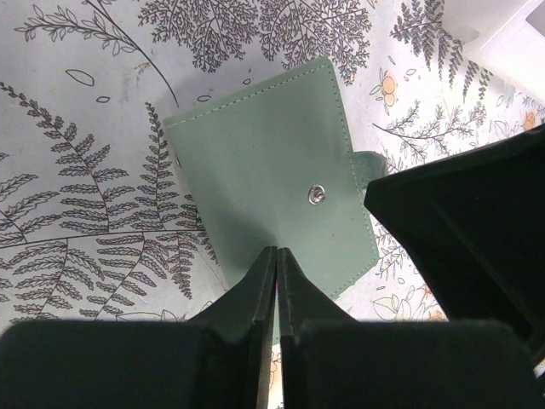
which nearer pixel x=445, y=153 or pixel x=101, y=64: pixel x=101, y=64
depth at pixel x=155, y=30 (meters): 0.134
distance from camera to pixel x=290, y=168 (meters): 0.151
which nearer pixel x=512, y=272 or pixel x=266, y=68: pixel x=512, y=272
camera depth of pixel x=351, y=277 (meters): 0.182
